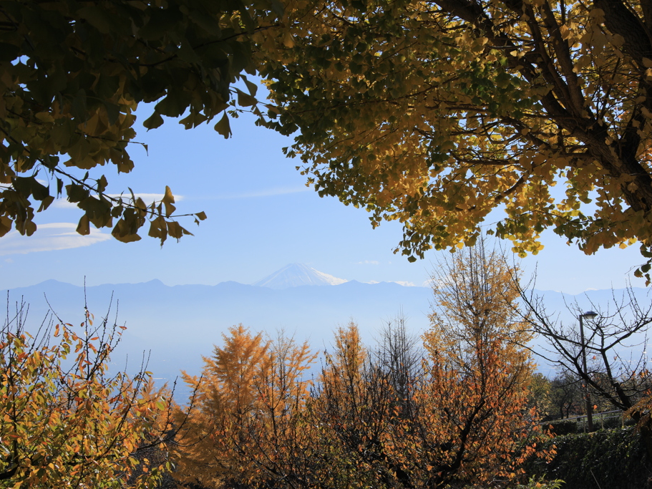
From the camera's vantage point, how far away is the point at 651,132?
3879 mm

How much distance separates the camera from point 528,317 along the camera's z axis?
662 centimetres

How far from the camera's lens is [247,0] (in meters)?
1.97

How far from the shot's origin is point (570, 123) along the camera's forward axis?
4185 millimetres

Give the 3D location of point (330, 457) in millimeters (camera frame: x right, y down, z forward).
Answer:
(55, 2773, 6279)

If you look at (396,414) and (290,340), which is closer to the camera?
(396,414)

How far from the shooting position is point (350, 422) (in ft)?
21.1

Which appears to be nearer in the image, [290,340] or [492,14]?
[492,14]

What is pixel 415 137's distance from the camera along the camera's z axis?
473 centimetres

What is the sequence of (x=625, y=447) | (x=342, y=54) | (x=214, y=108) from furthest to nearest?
(x=625, y=447)
(x=342, y=54)
(x=214, y=108)

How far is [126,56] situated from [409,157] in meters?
3.52

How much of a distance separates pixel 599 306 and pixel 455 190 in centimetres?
518

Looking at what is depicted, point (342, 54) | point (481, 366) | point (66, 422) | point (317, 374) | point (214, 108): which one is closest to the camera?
point (214, 108)

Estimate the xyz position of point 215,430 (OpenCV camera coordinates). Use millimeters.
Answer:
(-2503, 4224, 10880)

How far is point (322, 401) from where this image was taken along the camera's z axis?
22.2 ft

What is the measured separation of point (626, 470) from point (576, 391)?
17.3 metres

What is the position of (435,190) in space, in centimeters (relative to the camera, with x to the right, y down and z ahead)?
(100, -49, 443)

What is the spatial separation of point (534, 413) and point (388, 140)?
11.9m

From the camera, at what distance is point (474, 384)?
9.33 meters

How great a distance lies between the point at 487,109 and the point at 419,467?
16.5ft

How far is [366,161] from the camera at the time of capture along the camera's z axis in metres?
4.80

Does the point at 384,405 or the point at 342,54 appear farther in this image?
the point at 384,405

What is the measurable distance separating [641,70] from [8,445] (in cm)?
644
